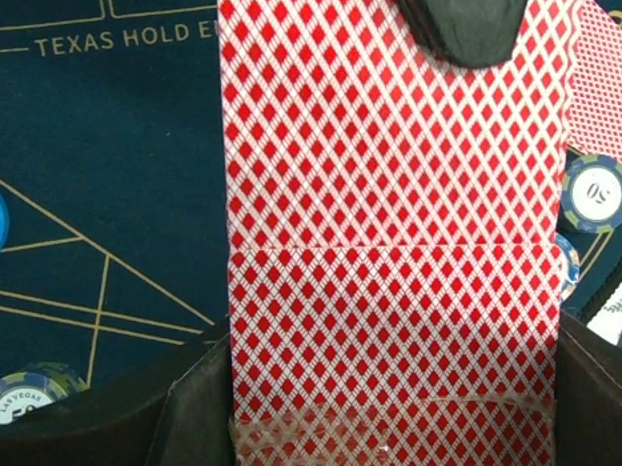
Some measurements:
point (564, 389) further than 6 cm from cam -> Yes.
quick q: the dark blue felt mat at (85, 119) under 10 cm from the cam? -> No.
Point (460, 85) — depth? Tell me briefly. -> Relative to the camera, point (460, 85) sits at a depth of 9.7 cm.
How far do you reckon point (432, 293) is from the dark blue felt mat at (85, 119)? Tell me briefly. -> Between point (432, 293) and the dark blue felt mat at (85, 119), the distance is 23.9 cm.
